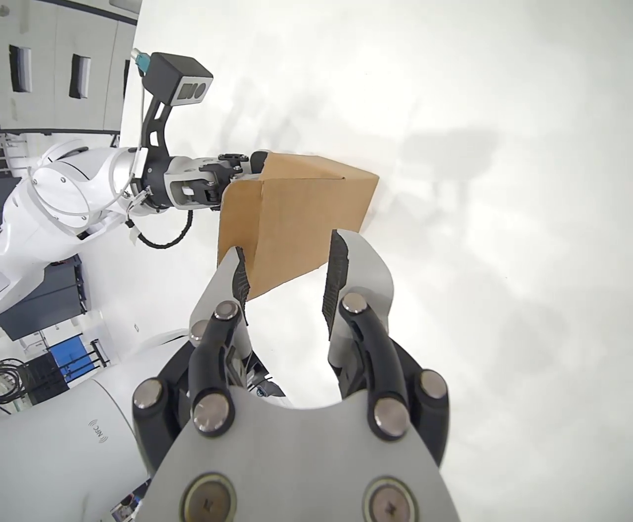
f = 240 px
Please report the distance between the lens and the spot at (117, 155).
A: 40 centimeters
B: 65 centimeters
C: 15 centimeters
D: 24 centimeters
D
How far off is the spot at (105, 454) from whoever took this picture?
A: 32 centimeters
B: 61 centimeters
A
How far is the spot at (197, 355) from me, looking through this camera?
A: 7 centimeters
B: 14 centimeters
A
